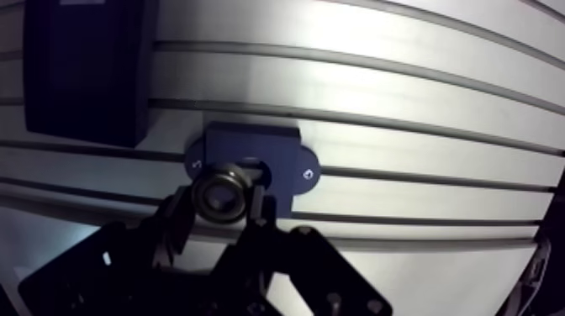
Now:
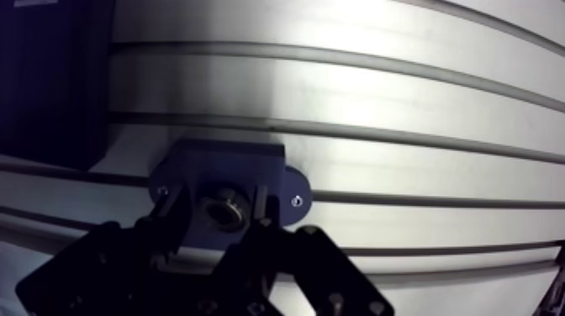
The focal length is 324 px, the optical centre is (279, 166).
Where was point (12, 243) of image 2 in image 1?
[47, 216]
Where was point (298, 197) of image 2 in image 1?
[309, 171]
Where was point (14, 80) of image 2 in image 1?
[59, 69]
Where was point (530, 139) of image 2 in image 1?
[506, 129]
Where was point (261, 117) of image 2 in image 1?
[280, 105]
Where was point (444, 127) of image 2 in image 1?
[430, 116]
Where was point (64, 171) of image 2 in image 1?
[104, 149]
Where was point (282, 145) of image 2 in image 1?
[298, 129]
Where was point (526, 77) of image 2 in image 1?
[503, 76]
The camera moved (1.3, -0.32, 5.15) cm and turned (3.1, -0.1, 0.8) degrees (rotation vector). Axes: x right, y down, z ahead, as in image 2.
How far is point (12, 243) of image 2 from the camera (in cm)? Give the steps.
Match in image 1: (47, 216)
Lens distortion: too large to triangulate
Depth ≈ 24.3 cm
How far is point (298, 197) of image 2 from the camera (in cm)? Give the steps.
Match in image 1: (309, 171)
Lens distortion: small
With the camera's turn undone = (309, 171) rotated by (-3.1, 0.1, -0.8) degrees = (310, 188)
Shift in x = 310 - 298 = 12 px
Pixels from centre = 310 - 279 = 31 px
Depth = (focal length × move right - pixels from centre × move ahead) / shift = (324 × 1.3 - 31 × 5.15) / 12 = (421.2 - 159.65) / 12 = 261.55 / 12 = 21.8 cm
